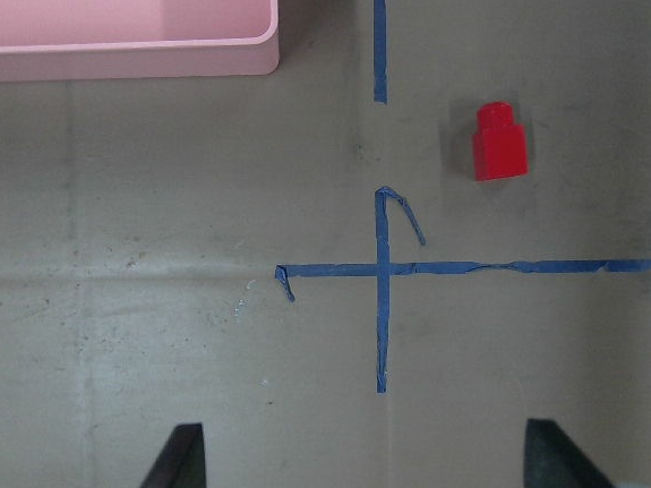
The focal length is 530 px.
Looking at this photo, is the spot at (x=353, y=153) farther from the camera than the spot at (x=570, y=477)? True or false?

true

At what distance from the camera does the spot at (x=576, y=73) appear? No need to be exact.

42 centimeters

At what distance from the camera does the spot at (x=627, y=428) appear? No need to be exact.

44 centimeters

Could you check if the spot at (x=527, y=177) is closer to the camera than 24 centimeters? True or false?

false

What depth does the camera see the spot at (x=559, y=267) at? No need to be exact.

43 centimeters

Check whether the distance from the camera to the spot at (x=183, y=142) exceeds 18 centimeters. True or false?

true

